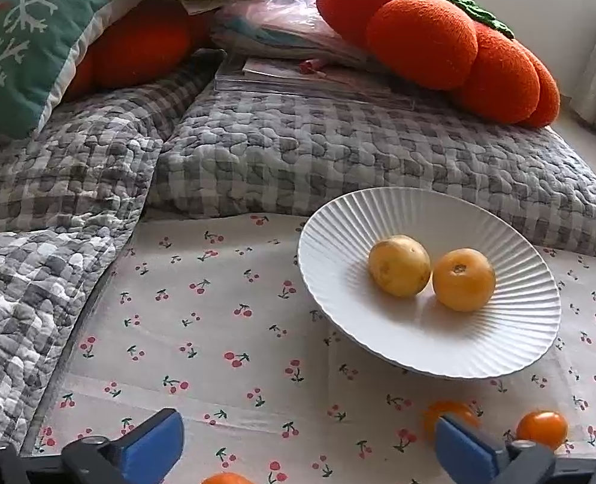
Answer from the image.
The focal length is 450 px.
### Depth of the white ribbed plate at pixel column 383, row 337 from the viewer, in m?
Roughly 0.292m.

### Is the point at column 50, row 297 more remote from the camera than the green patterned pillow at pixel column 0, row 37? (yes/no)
No

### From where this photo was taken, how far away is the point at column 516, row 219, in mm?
Around 425mm.

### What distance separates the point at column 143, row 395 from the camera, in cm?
Depth: 27.2cm.

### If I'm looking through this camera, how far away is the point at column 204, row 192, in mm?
I'd estimate 410mm.

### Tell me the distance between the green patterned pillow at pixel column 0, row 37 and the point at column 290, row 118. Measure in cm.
Straight line: 33.3cm.

